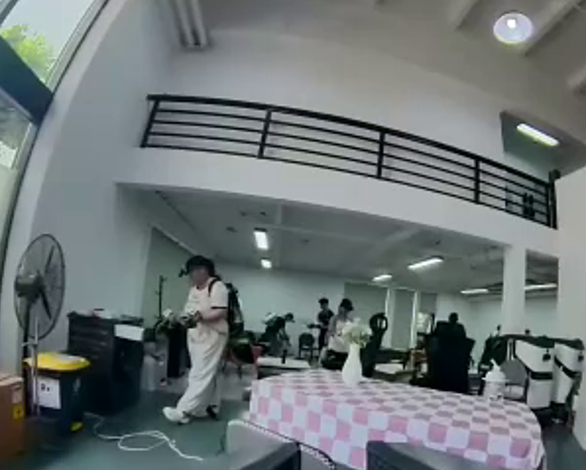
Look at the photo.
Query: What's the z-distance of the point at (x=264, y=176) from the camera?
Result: roughly 3539 mm
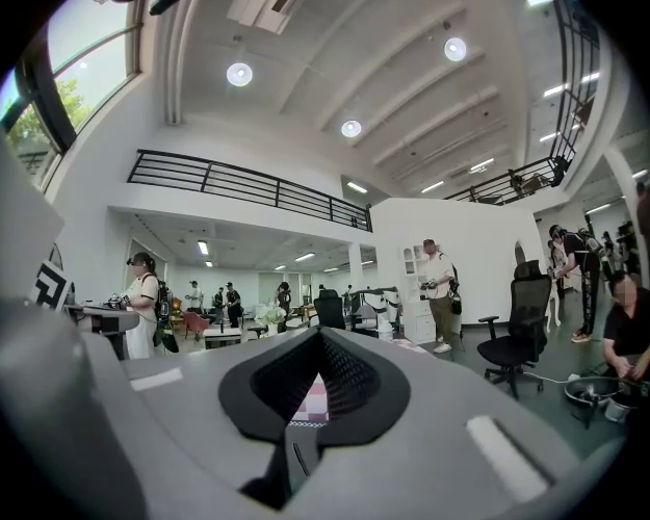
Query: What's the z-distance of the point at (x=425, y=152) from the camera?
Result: roughly 4701 mm
